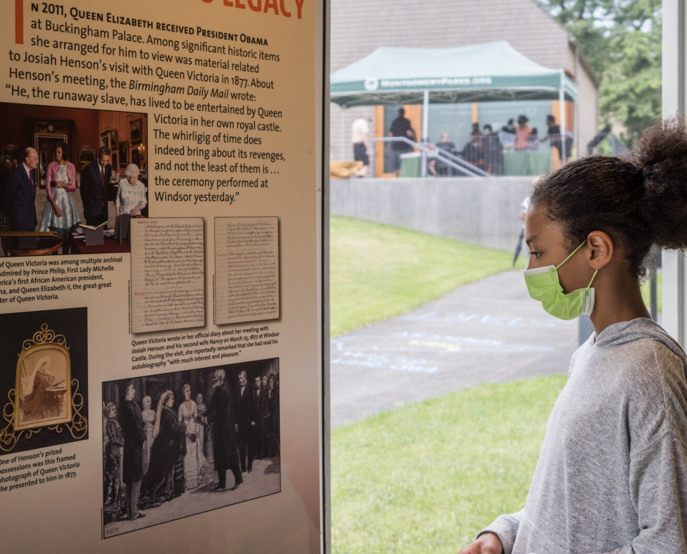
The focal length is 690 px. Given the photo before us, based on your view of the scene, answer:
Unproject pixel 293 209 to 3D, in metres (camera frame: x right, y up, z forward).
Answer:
(-0.12, 0.16, 1.65)

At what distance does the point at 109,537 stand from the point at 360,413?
73.2 inches

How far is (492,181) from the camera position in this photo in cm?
312

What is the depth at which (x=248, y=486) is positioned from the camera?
1594 millimetres

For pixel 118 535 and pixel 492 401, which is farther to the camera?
pixel 492 401

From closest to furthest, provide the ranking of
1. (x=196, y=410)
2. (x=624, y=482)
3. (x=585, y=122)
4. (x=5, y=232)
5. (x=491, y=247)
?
1. (x=624, y=482)
2. (x=5, y=232)
3. (x=196, y=410)
4. (x=585, y=122)
5. (x=491, y=247)

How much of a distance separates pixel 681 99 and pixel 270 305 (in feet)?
4.83

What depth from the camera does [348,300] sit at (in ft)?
10.1

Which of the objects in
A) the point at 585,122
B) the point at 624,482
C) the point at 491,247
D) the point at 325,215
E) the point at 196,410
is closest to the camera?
the point at 624,482

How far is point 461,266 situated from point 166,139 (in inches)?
79.1

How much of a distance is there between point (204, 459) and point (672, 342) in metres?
0.98

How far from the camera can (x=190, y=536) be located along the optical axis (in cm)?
153

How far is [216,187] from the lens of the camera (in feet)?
5.02

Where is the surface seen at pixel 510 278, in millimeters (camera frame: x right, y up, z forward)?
(772, -5, 3175)

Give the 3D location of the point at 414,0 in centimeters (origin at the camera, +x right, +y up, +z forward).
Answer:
(33, 127, 312)

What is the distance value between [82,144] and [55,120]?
64mm

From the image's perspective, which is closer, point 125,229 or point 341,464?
point 125,229

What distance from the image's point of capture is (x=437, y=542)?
9.20 ft

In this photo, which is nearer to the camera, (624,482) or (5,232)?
(624,482)

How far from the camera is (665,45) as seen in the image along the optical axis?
217cm

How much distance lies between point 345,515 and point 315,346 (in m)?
1.45

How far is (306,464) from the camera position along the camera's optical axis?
1691 millimetres

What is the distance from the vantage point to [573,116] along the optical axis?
2.77 meters
